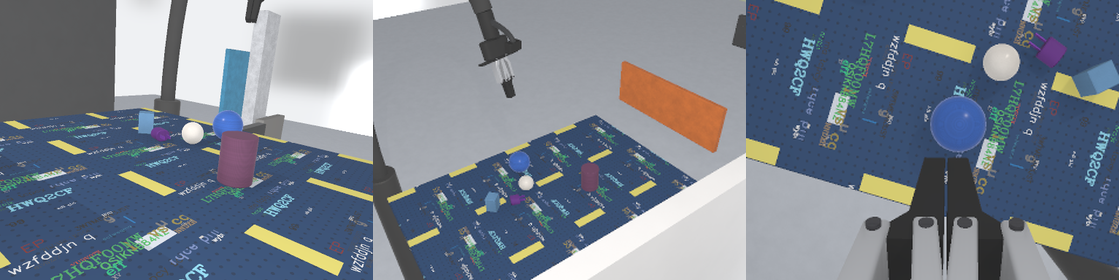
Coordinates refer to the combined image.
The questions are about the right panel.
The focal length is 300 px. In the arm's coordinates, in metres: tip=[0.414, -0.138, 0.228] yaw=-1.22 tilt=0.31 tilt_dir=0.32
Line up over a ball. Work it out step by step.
Ball: pixel (958, 123)
Going straight down, the gripper lands at: (944, 143)
Offset right in the image ≈ 0.013 m
Offset up in the image ≈ 0.022 m
Image right, in the arm's axes = (cos(yaw), sin(yaw)) = (cos(-1.22), sin(-1.22)) = (0.344, -0.939)
Image up, in the arm's axes = (-sin(yaw), cos(yaw)) = (0.939, 0.344)
Move = offset right × image right + offset up × image up = 0.013 × (0.344, -0.939) + 0.022 × (0.939, 0.344) = (0.025, -0.005) m
Goal = tip + move = (0.414, -0.138) + (0.025, -0.005) = (0.439, -0.143) m
Length of the move = √(0.025² + (-0.005)²) = 0.025 m
Lined up before moving (within 0.02 m)? 0.025 ≥ 0.02, so no
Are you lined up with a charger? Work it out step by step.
Charger: pixel (1049, 51)
Going straight down, the gripper lands at: (944, 143)
Offset right in the image ≈ 0.122 m
Offset up in the image ≈ 0.109 m
Image right, in the arm's axes = (cos(yaw), sin(yaw)) = (cos(-1.22), sin(-1.22)) = (0.344, -0.939)
Image up, in the arm's axes = (-sin(yaw), cos(yaw)) = (0.939, 0.344)
Move = offset right × image right + offset up × image up = 0.122 × (0.344, -0.939) + 0.109 × (0.939, 0.344) = (0.144, -0.077) m
Goal = tip + move = (0.414, -0.138) + (0.144, -0.077) = (0.558, -0.215) m
Length of the move = √(0.144² + (-0.077)²) = 0.163 m
Lined up (within 0.02 m)? 0.163 ≥ 0.02, so no
